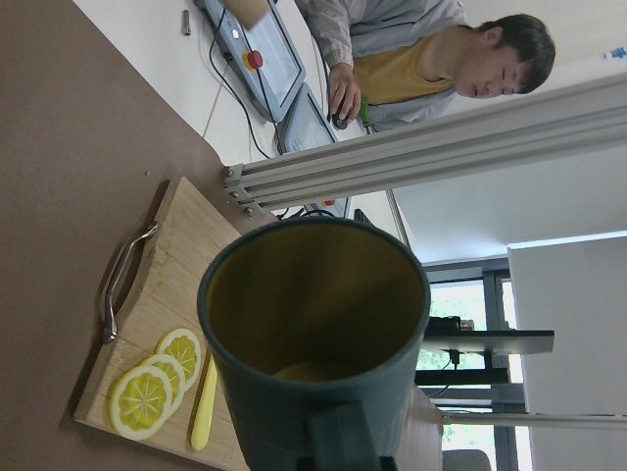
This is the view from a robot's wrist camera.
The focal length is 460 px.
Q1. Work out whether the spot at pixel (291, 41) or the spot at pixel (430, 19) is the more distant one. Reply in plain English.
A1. I'd go with the spot at pixel (430, 19).

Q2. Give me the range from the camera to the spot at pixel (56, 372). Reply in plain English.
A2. Roughly 33.3 cm.

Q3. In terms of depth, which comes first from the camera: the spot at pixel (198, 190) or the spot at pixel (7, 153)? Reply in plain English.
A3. The spot at pixel (7, 153) is closest.

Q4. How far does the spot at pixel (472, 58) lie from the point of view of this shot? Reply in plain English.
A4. That's 124.7 cm.

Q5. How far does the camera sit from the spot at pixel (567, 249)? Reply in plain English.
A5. 272.2 cm from the camera.

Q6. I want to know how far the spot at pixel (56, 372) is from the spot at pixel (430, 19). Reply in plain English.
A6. Looks like 129.4 cm.

